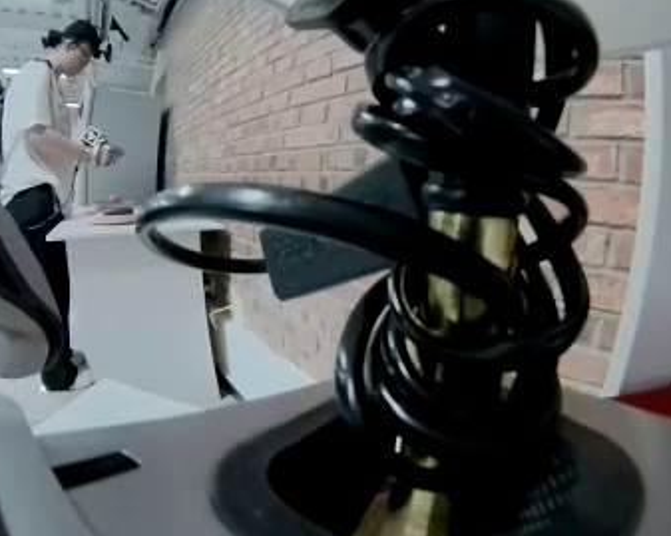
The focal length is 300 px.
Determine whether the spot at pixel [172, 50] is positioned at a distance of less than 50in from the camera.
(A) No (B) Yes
A
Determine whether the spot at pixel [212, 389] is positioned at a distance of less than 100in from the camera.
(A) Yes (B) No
A
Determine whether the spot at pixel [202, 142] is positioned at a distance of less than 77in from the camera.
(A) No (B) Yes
B
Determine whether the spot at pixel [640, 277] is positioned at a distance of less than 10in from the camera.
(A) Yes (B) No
A
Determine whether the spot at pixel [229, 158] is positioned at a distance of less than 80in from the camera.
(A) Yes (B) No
A
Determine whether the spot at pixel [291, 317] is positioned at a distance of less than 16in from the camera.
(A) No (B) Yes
A
